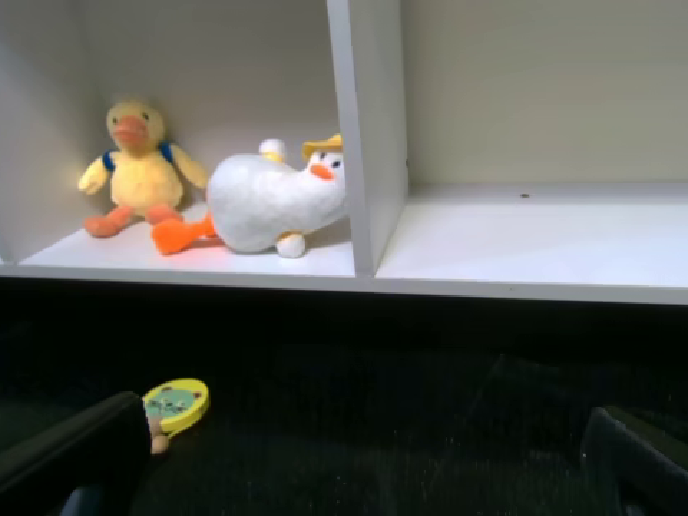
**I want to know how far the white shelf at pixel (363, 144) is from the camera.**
28.7 cm

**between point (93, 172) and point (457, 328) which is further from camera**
point (93, 172)

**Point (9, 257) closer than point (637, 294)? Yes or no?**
no

